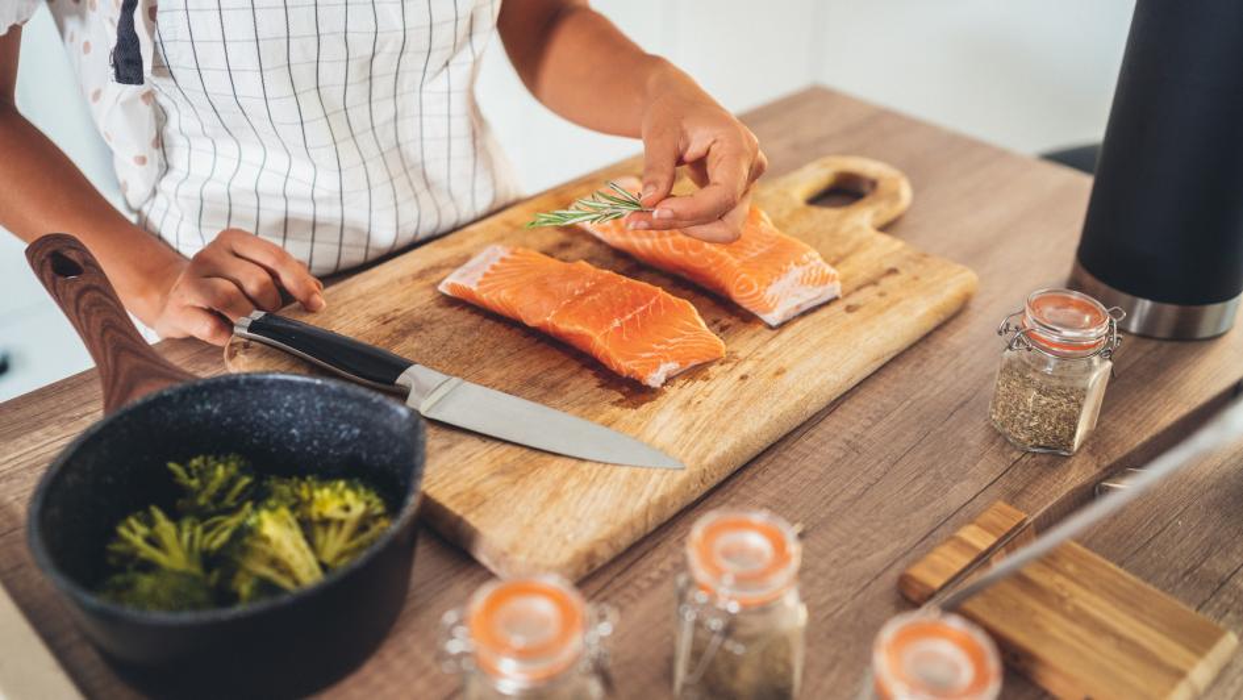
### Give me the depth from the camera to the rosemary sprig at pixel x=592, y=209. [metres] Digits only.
0.93

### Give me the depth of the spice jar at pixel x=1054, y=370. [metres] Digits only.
0.77

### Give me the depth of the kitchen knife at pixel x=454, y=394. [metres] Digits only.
0.80

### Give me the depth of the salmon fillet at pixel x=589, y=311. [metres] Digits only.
0.86

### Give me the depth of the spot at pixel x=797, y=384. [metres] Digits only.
0.83

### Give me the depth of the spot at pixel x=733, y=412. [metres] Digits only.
0.81

